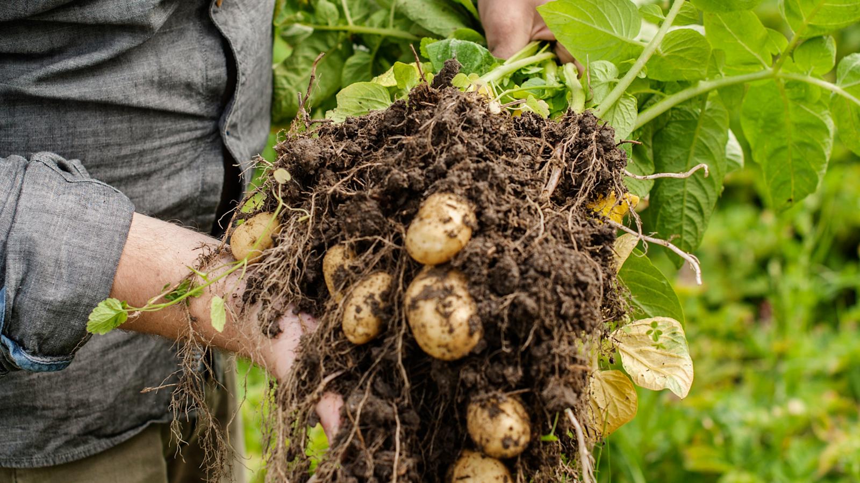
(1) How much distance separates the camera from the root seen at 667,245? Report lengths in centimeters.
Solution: Around 53.4 cm
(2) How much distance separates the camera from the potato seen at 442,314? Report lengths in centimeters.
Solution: Around 45.9 cm
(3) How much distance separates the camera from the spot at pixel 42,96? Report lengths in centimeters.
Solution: Around 59.6 cm
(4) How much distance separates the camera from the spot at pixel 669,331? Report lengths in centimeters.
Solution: Around 56.4 cm
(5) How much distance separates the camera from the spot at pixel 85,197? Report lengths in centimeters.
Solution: Around 55.2 cm
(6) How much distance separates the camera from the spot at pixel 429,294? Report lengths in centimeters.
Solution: Around 46.8 cm
